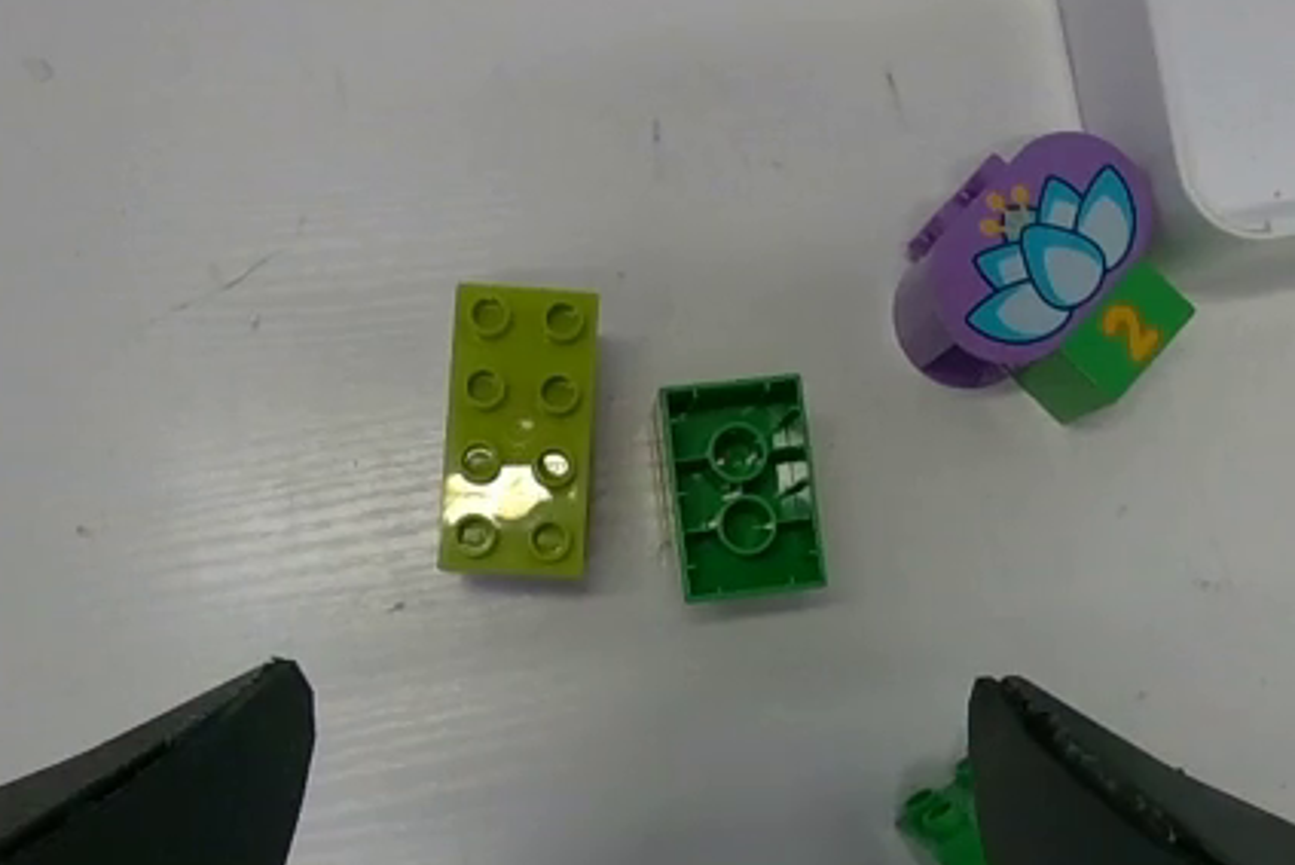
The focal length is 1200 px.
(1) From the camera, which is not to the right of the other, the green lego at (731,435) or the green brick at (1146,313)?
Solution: the green lego
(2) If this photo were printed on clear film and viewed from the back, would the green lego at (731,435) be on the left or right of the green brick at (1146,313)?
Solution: right
